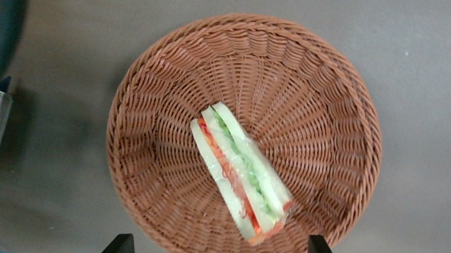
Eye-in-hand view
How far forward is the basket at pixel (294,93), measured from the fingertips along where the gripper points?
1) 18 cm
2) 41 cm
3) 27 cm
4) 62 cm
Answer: 1)
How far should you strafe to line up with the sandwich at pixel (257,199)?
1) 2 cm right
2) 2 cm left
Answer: 1)
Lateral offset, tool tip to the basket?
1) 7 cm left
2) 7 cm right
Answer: 2)
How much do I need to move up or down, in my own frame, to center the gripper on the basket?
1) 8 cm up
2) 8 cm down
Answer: 1)
